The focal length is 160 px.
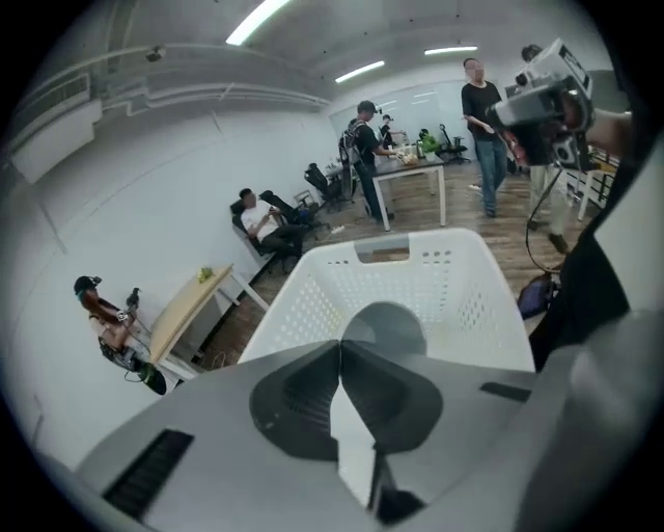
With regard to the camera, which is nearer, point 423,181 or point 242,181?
point 242,181

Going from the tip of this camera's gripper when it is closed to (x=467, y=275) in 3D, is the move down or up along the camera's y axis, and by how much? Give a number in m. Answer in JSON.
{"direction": "up", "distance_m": 0.038}

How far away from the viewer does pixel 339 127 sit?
3.931m

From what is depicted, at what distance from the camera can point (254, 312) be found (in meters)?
1.787

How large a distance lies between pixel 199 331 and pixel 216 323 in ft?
0.815

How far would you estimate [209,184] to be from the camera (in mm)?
1668

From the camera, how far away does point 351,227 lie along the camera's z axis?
2.555 m

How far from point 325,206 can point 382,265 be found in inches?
154.76

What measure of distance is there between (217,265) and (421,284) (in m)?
2.349

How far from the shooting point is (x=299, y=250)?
6.971 ft

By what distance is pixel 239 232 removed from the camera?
210.8cm

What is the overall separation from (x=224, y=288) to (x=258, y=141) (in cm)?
257.5

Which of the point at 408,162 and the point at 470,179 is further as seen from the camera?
the point at 470,179

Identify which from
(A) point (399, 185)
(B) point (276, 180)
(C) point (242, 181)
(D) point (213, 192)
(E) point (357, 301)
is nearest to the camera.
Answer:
(E) point (357, 301)

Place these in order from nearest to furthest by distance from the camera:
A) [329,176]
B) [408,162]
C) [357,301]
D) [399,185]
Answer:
[357,301], [408,162], [399,185], [329,176]

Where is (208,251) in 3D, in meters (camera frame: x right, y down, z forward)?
(-1.651, -0.167, 1.722)

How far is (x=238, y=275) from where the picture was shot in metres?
1.237

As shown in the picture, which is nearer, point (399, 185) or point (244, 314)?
point (244, 314)

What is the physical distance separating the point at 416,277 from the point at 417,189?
3.293 metres

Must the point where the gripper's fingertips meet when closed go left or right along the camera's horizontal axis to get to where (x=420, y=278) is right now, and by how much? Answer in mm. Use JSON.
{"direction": "right", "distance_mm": 127}

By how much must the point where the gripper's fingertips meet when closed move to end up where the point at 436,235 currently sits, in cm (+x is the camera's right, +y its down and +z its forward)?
(12.4, -9.2, 7.2)

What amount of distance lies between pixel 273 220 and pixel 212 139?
5.250 feet

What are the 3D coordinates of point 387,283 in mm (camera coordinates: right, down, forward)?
(88, 31, 253)

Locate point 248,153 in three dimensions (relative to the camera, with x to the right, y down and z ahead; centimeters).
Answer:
(-145.0, -187.6, 212.0)

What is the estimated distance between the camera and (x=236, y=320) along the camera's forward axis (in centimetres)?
178.2

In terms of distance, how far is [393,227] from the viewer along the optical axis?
81.32 inches

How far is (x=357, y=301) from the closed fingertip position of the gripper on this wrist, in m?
0.201
